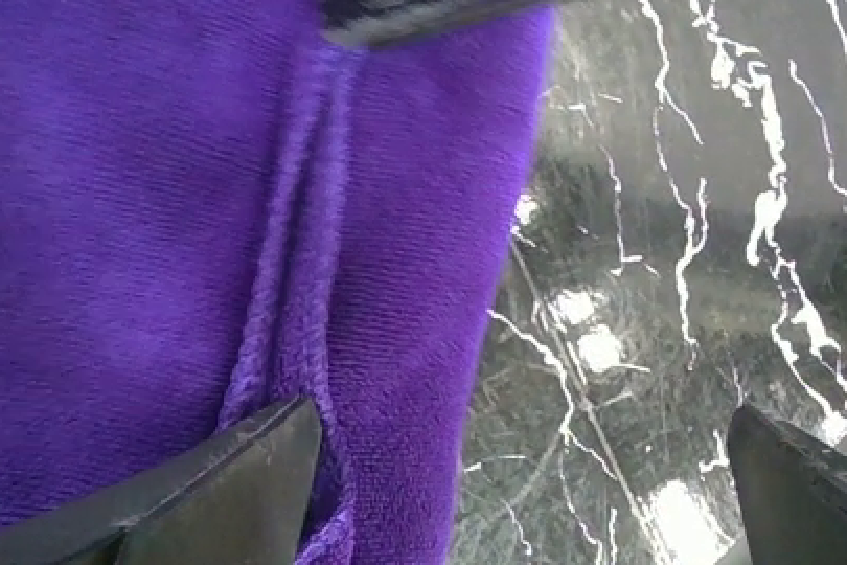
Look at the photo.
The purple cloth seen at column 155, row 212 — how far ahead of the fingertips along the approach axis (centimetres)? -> 2.5 centimetres or so.
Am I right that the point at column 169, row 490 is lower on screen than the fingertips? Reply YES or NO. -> YES.
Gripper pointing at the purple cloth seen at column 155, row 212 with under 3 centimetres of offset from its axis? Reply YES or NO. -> NO.
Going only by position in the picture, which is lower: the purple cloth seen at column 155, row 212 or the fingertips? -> In the picture, the fingertips appear lower than the purple cloth seen at column 155, row 212.
